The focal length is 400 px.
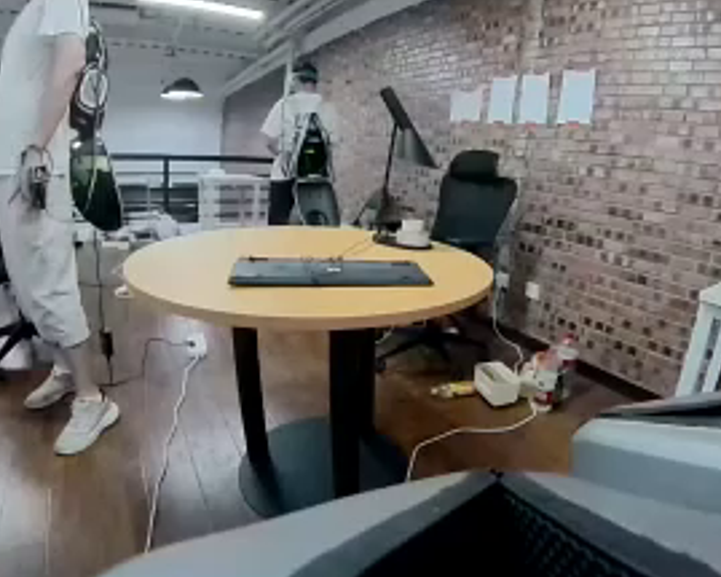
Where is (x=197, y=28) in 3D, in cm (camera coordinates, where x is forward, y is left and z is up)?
(528.8, 250.8, 357.9)

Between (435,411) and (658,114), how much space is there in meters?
1.74

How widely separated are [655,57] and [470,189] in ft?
3.85

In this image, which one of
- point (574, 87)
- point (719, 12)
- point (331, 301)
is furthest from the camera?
point (574, 87)

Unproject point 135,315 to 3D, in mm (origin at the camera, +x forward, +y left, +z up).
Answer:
(2674, 1484, -176)

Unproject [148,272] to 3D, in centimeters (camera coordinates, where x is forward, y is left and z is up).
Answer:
(94.2, 48.9, 3.4)

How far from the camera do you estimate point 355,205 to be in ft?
13.48

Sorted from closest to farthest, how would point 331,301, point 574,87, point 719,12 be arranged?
point 331,301 < point 719,12 < point 574,87

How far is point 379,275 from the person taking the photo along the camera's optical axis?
934 millimetres

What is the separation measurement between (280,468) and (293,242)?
78.0 cm

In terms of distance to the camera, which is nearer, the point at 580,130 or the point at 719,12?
the point at 719,12

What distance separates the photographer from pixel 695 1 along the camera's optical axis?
1165 millimetres

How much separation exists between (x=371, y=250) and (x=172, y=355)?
1471 mm

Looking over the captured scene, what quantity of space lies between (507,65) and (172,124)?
5.20 m

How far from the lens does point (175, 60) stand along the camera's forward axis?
17.827 feet

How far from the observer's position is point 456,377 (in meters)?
2.01

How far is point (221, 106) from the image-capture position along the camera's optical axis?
604.1cm

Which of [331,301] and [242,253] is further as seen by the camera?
[242,253]

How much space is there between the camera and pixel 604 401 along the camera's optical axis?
171.6cm

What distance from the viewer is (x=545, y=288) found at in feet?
7.06

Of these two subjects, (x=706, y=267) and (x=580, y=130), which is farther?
(x=580, y=130)

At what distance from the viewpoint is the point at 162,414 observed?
5.615 ft

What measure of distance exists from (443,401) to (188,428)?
1.09 metres
